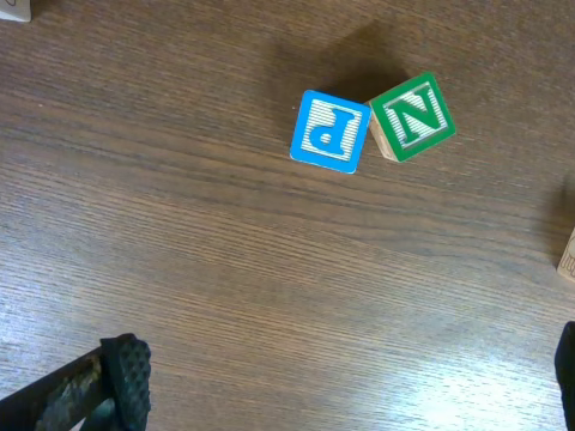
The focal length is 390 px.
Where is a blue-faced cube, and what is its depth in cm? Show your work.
Position in the image: (333, 119)
Edges: (321, 165), (339, 98)
Span in pixels = √((339 − 321)² + (165 − 98)²) = 69 px
True span ≈ 3.0 cm
Depth = focal length × true span ÷ span in pixels = 390 × 3.0 ÷ 69 = 17.0 cm
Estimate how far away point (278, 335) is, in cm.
22.0
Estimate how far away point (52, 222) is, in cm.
19.4
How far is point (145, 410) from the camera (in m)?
0.088
